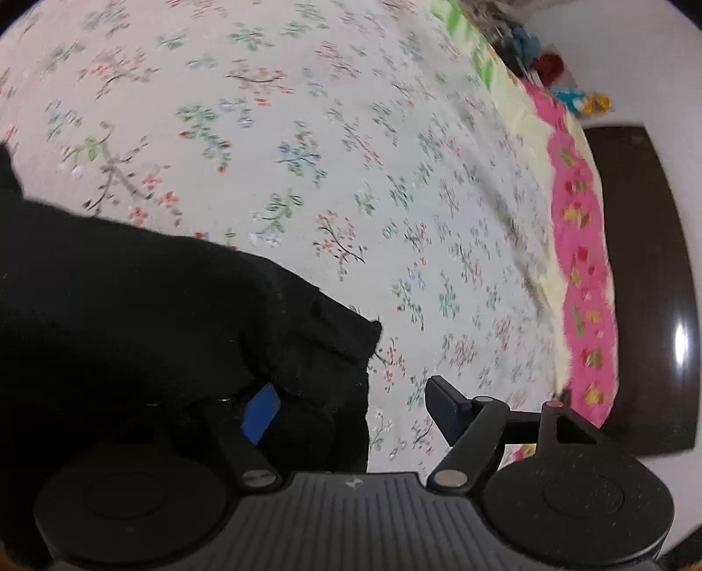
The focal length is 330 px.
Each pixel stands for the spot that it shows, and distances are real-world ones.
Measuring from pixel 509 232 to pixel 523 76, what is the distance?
1360 millimetres

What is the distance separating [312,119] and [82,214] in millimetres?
189

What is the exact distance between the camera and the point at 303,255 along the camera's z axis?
0.707ft

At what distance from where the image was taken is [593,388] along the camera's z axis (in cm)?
78.2

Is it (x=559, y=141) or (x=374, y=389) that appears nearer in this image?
(x=374, y=389)

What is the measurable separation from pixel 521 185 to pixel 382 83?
0.41 meters

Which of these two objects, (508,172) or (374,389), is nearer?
(374,389)

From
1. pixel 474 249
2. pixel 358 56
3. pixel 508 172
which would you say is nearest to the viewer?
pixel 358 56

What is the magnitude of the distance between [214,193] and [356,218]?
12.0 centimetres

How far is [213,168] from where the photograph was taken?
0.570 ft

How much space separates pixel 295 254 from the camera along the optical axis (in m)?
0.21

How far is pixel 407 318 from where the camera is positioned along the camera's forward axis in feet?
0.94

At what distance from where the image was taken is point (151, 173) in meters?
0.14

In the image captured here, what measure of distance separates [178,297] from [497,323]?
1.358 feet

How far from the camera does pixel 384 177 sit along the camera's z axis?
0.29 meters

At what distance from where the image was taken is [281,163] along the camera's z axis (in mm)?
210

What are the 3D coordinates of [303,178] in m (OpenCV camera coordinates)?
(-0.037, -0.091, 0.224)

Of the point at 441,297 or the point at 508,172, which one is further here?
the point at 508,172

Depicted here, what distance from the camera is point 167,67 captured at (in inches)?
5.86

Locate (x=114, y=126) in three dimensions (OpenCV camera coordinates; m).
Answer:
(-0.137, -0.101, 0.128)

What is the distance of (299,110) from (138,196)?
148 millimetres

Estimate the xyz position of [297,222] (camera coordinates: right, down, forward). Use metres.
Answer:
(-0.039, -0.055, 0.216)

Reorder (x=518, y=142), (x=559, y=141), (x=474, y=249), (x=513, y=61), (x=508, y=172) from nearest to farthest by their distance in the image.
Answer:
(x=474, y=249) < (x=508, y=172) < (x=518, y=142) < (x=559, y=141) < (x=513, y=61)
